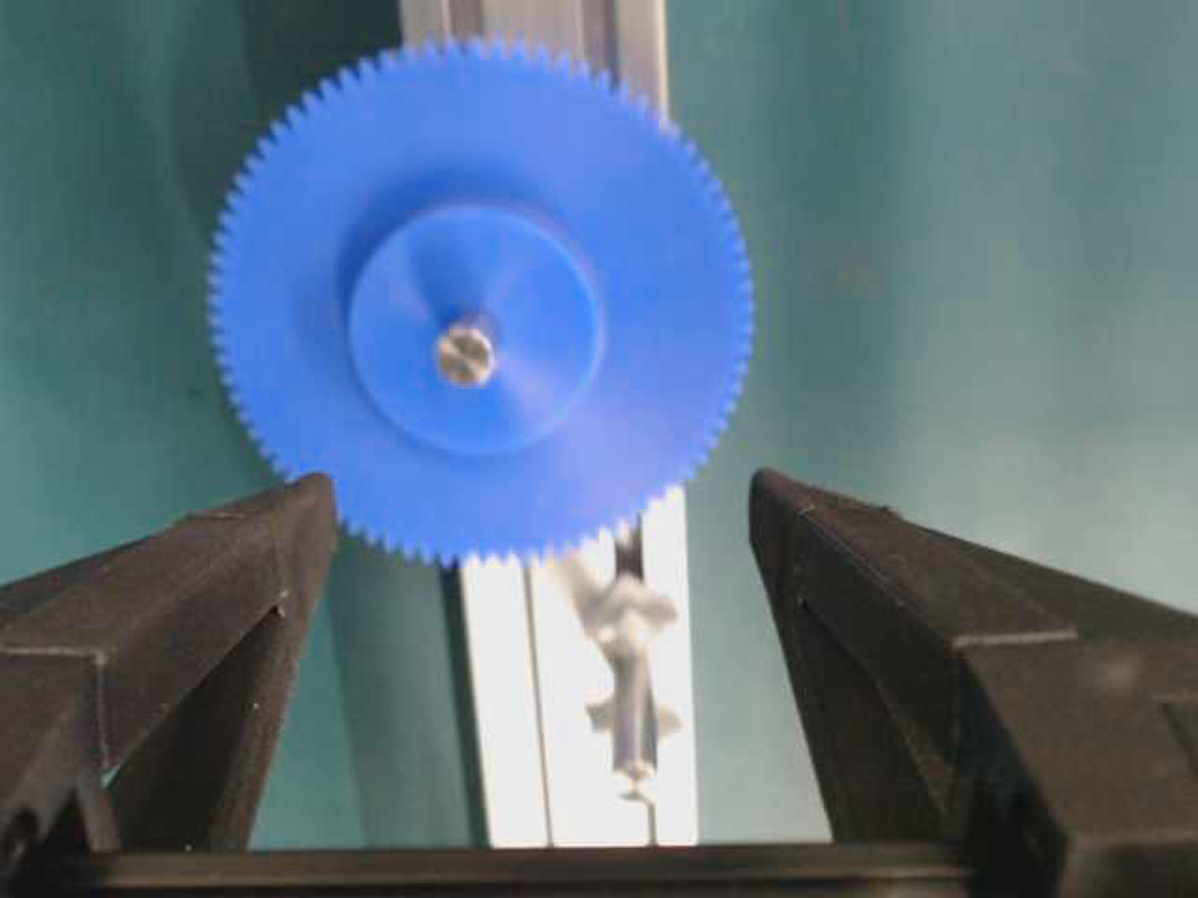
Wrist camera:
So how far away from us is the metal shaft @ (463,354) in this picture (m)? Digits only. 0.235
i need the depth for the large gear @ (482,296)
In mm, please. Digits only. 248
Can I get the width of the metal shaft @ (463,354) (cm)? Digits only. 1.1
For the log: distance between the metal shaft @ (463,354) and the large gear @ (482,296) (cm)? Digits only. 1.9
